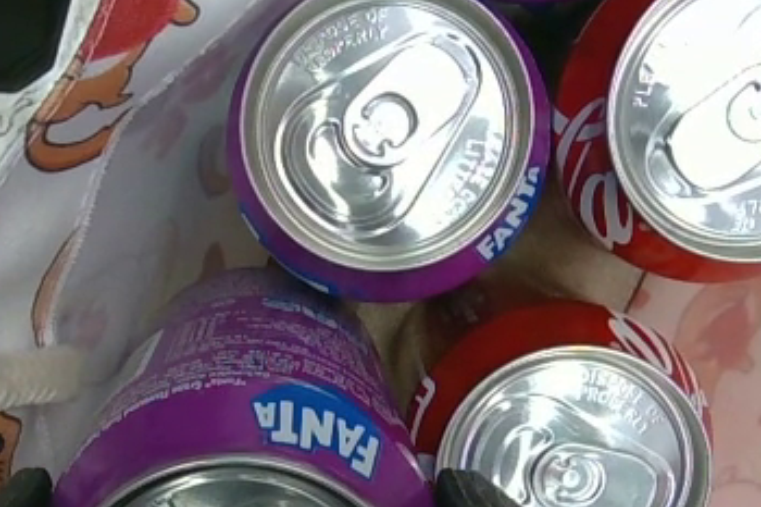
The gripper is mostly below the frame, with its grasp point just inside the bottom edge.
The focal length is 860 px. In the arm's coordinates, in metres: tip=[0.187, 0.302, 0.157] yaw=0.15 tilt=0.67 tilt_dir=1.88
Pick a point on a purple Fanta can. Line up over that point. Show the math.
Purple Fanta can: pixel (244, 505)
Where the gripper would land: (249, 485)
Gap right in the image ≈ 0.003 m
Gap up in the image ≈ 0.009 m, after correcting for the viewing angle (in raw pixels, the point is below the landing spot)
Image right, in the arm's axes = (cos(yaw), sin(yaw)) = (cos(0.15), sin(0.15)) = (0.989, 0.149)
Image up, in the arm's axes = (-sin(yaw), cos(yaw)) = (-0.149, 0.989)
Move = gap right · image right + gap up · image up = 0.003 · (0.989, 0.149) + 0.009 · (-0.149, 0.989) = (0.002, 0.009) m
Target = tip + move = (0.187, 0.302) + (0.002, 0.009) = (0.189, 0.311) m
Length of the move = √(0.002² + 0.009²) = 0.009 m
Lined up before the move (within 0.02 m)? 0.009 < 0.02, so yes
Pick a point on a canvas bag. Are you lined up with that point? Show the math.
Canvas bag: pixel (107, 207)
Where the gripper would land: (249, 485)
Gap right in the image ≈ -0.033 m
Gap up in the image ≈ 0.047 m
Image right, in the arm's axes = (cos(yaw), sin(yaw)) = (cos(0.15), sin(0.15)) = (0.989, 0.149)
Image up, in the arm's axes = (-sin(yaw), cos(yaw)) = (-0.149, 0.989)
Move = gap right · image right + gap up · image up = -0.033 · (0.989, 0.149) + 0.047 · (-0.149, 0.989) = (-0.040, 0.042) m
Target = tip + move = (0.187, 0.302) + (-0.040, 0.042) = (0.147, 0.344) m
Length of the move = √((-0.040)² + 0.042²) = 0.058 m
Lined up (within 0.02 m)? 0.058 ≥ 0.02, so no
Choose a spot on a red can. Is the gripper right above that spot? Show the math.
Red can: pixel (742, 103)
Where the gripper would land: (249, 485)
Gap right in the image ≈ 0.084 m
Gap up in the image ≈ 0.064 m
Image right, in the arm's axes = (cos(yaw), sin(yaw)) = (cos(0.15), sin(0.15)) = (0.989, 0.149)
Image up, in the arm's axes = (-sin(yaw), cos(yaw)) = (-0.149, 0.989)
Move = gap right · image right + gap up · image up = 0.084 · (0.989, 0.149) + 0.064 · (-0.149, 0.989) = (0.074, 0.076) m
Target = tip + move = (0.187, 0.302) + (0.074, 0.076) = (0.261, 0.378) m
Length of the move = √(0.074² + 0.076²) = 0.106 m
Lined up (within 0.02 m)? 0.106 ≥ 0.02, so no
